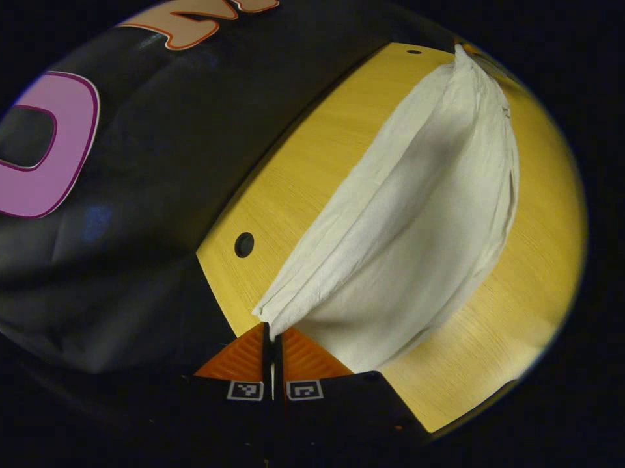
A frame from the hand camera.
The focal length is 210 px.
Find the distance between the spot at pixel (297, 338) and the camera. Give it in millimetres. 107
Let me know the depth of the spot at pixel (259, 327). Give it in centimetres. 11.7
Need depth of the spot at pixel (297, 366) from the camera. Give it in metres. 0.080
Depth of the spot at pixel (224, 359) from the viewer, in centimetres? 7.8
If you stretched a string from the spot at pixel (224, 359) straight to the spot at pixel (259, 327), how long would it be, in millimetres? 40
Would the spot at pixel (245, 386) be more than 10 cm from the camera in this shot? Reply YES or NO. NO
